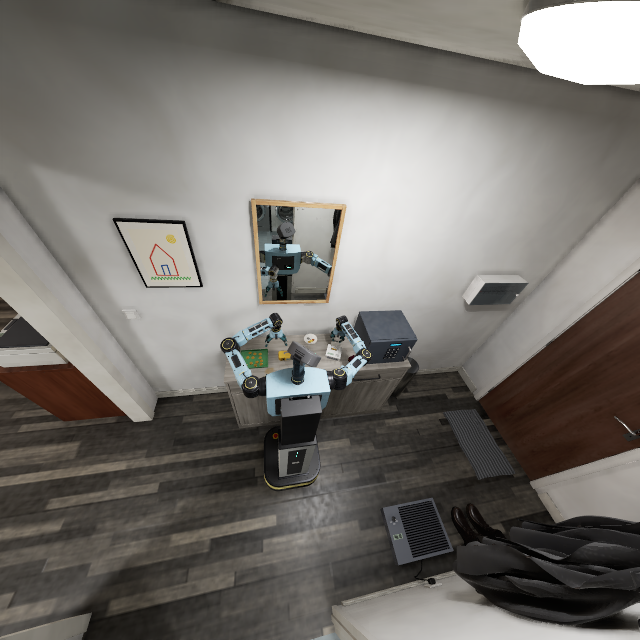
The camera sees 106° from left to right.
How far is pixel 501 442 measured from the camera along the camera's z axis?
7.973ft

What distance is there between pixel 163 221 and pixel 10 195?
588 mm

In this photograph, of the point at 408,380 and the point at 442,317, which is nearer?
the point at 442,317

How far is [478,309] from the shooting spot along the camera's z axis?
2.188m

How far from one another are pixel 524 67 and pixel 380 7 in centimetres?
91.6

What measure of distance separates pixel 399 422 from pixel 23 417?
3.413m

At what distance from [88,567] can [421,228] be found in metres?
3.018

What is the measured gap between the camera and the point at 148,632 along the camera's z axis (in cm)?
139.2

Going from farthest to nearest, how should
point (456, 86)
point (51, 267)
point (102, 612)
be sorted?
point (102, 612) > point (51, 267) > point (456, 86)

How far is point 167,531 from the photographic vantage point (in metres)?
1.695

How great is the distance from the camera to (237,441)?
215.2cm

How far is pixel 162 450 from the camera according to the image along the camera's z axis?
2036 millimetres

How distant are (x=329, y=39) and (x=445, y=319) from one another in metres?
2.021

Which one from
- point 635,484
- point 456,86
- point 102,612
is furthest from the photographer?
point 635,484

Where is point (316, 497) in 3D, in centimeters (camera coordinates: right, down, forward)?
(-2.8, 142.8, 193.3)

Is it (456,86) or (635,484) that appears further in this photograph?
(635,484)

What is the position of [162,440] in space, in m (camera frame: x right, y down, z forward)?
(-1.369, 1.048, 2.089)

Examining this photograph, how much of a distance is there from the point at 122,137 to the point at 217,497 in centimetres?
229.2

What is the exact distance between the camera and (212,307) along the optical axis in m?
1.671

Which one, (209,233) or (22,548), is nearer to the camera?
(209,233)

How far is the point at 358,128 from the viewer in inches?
42.57

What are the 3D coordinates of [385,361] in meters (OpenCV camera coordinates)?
(0.511, 0.324, 1.875)

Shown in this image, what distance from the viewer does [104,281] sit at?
1.404 meters
